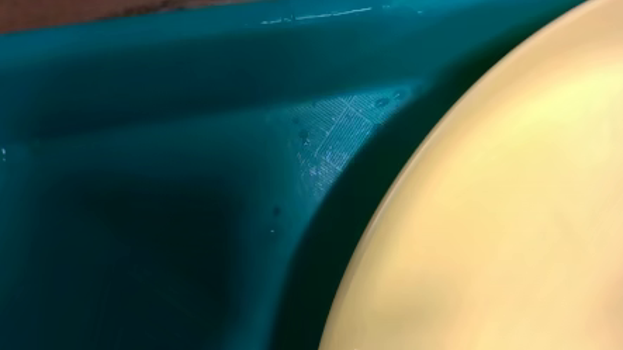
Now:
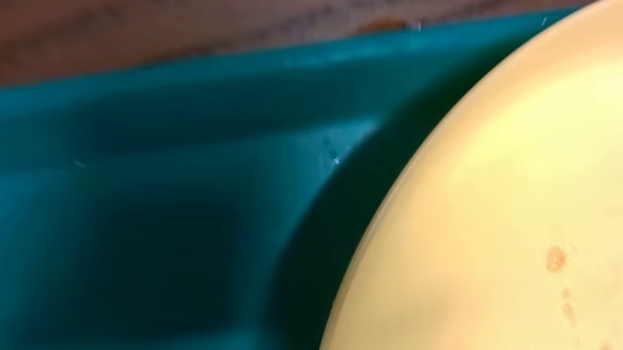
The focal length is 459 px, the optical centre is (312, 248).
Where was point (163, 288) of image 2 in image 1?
[110, 292]
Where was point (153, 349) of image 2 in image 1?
out of view
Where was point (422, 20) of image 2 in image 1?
out of view
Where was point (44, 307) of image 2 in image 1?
out of view
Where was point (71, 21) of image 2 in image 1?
out of view
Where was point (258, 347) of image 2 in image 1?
out of view
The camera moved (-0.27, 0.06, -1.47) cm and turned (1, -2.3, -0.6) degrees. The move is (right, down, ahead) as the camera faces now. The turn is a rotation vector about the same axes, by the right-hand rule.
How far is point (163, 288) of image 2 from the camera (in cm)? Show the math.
In image 1: (110, 292)
Lens distortion: small
With the camera's turn undone = (110, 292) rotated by (-1, 2.3, 0.6) degrees = (131, 297)
Shift in x = 131 - 163 = -32 px
Pixels from centre = 131 - 312 = -181 px
Depth = (focal length × move right - pixels from centre × move ahead) / shift = (459 × (-0.27) - (-181) × (-1.47)) / (-32) = (-123.93 - 266.07) / (-32) = -390 / (-32) = 12.2 cm
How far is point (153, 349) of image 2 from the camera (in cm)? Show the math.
In image 1: out of view, so can't triangulate
Depth by eye ≈ 11.7 cm
